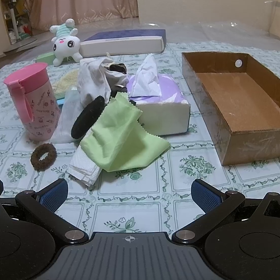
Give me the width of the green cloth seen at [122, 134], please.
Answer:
It measures about 8.4 centimetres.
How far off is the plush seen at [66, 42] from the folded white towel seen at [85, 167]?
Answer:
The distance is about 59.1 centimetres.
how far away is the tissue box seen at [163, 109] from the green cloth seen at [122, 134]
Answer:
About 7.9 centimetres, straight-line.
